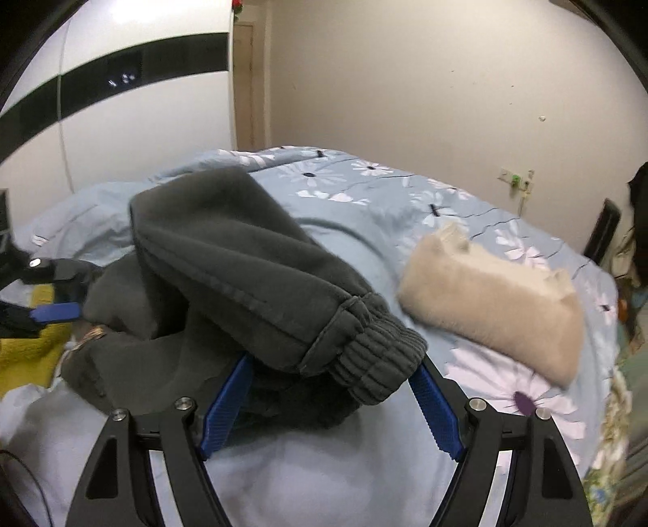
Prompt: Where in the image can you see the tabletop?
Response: The camera can't see the tabletop from here.

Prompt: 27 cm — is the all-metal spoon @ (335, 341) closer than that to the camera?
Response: I don't see an all-metal spoon.

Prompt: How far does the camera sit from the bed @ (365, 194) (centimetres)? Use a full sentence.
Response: The bed @ (365, 194) is at a depth of 61.9 cm.

